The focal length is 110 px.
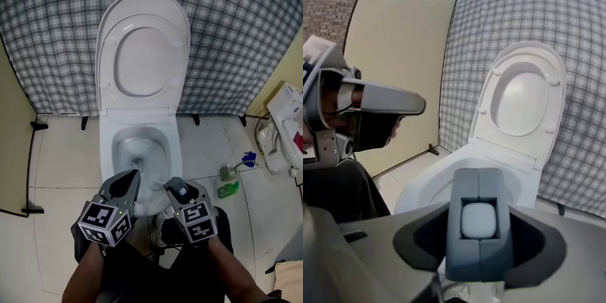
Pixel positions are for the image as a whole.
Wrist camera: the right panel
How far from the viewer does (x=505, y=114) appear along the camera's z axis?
0.463 meters

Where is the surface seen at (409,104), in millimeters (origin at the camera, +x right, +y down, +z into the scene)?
(-55, -54, 125)

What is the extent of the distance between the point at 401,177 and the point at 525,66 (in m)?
1.103

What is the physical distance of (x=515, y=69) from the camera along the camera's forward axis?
1.196 feet

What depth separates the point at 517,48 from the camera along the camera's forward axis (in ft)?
1.077

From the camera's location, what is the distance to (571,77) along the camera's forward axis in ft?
1.037

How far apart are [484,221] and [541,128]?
1.438ft

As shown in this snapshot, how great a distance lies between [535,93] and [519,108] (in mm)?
98

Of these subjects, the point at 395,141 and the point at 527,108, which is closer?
the point at 527,108

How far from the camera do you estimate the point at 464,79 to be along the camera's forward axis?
84.1 centimetres

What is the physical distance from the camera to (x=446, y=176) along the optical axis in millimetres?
393

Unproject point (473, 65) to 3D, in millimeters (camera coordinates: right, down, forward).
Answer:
(122, -672, 729)

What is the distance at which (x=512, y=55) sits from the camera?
341mm

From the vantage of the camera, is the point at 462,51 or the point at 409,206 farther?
the point at 462,51

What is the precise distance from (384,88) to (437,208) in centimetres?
12.6

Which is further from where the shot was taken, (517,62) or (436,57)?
(436,57)

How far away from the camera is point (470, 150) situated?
0.512 metres
